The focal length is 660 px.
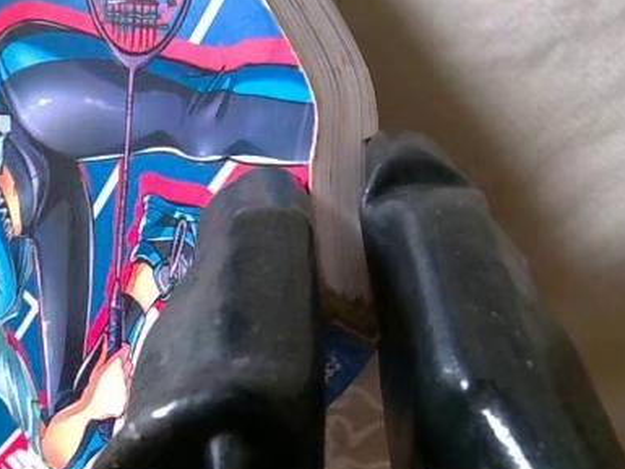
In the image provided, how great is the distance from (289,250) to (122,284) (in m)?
0.098

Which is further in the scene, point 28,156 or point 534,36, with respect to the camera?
point 28,156

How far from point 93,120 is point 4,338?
8.1 centimetres

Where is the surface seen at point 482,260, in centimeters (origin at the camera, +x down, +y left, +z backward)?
(0.3, -1.7, -6.3)

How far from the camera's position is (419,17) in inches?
5.05

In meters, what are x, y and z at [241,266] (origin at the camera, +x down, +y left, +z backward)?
(0.003, 0.007, -0.062)

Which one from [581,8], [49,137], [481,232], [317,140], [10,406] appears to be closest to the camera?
[481,232]

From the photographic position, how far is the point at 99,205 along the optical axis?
153 millimetres

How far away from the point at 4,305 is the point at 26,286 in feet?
0.054

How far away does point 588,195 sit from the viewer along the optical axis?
12.2 centimetres

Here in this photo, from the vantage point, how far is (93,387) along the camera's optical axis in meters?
0.166

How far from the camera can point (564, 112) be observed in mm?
122

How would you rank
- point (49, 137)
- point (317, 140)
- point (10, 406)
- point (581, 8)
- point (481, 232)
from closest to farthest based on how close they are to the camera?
point (481, 232), point (317, 140), point (581, 8), point (49, 137), point (10, 406)

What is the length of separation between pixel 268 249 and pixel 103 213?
10.0cm

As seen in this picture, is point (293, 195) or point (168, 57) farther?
point (168, 57)

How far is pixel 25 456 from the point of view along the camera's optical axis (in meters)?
0.196

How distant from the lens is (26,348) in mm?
182

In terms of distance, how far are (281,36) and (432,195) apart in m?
0.051

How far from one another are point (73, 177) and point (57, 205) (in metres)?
0.011

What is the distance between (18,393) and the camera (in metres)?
0.190

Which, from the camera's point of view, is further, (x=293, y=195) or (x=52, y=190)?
(x=52, y=190)

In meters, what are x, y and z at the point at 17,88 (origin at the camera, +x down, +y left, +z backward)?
(-0.037, 0.075, -0.167)

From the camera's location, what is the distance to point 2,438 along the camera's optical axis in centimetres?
20.2
